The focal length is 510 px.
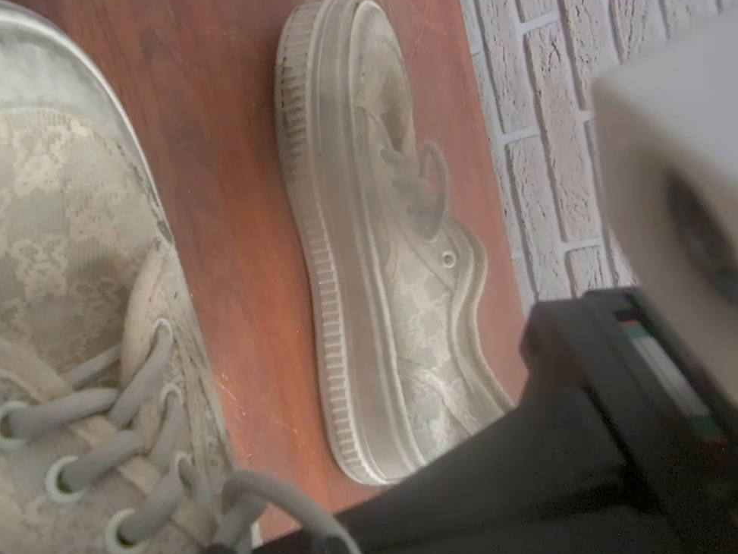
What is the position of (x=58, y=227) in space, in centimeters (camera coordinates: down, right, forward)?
(-1.1, -7.2, 10.6)

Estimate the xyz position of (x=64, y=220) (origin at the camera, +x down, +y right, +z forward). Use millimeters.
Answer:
(-12, -71, 107)

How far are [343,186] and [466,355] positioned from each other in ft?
0.331

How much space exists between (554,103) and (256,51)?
0.512 metres

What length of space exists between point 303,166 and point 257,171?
0.024 m

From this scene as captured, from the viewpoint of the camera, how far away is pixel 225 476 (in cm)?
12.5

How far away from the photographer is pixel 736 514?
0.323 ft

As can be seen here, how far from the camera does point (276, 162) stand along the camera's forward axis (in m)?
0.259

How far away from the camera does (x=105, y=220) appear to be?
117 mm

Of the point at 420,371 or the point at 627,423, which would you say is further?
the point at 420,371

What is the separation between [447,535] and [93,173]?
107 mm

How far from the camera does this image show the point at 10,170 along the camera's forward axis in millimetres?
96

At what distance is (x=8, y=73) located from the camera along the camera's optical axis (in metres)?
0.095

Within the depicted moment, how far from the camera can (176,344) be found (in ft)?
0.413

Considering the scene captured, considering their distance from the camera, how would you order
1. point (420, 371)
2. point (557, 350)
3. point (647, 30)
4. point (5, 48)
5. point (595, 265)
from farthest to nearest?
point (595, 265) > point (647, 30) > point (420, 371) > point (557, 350) > point (5, 48)

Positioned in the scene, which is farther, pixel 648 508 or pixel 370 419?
pixel 370 419

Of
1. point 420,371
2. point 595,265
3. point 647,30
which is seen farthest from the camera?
point 595,265

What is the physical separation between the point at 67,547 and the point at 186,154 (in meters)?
0.148

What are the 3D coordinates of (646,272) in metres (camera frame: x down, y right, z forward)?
(-0.001, 0.034, 0.072)

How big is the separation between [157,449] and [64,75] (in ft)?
0.274

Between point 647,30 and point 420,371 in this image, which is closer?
point 420,371

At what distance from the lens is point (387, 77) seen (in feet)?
0.913

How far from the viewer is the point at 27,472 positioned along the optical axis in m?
0.091
